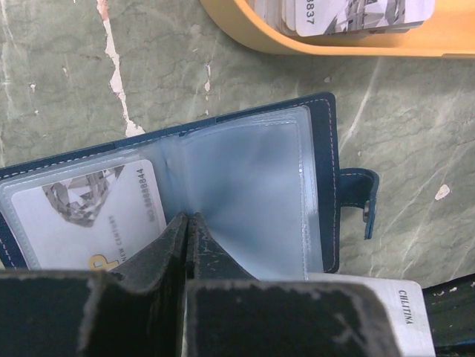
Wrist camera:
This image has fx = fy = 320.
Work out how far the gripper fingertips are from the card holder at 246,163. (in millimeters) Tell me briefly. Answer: 37 mm from the fingertips.
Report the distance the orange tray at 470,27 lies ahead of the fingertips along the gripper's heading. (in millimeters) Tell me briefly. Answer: 70 mm.
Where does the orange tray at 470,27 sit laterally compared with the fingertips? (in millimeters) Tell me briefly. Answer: Looks like 132 mm right.
